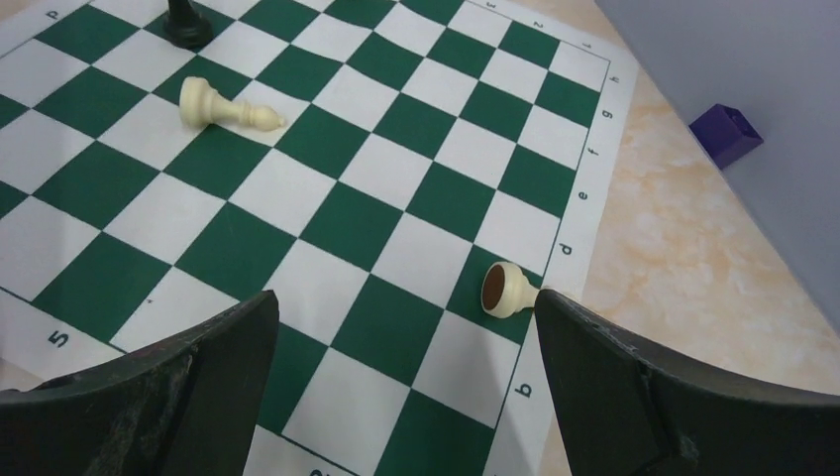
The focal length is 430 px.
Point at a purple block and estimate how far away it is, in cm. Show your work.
Position in the image: (725, 135)
Opposite edges: (707, 110), (742, 156)
Span in pixels = √((742 - 707)² + (156 - 110)²) = 58 px
Real span ≈ 4.0 cm
Depth = focal length × real span / span in pixels = 430 × 4.0 / 58 = 29.7 cm
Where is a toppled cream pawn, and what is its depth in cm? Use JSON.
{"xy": [229, 106], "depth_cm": 20.9}
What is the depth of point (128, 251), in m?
0.179
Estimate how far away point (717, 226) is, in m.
0.239
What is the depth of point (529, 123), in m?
0.254
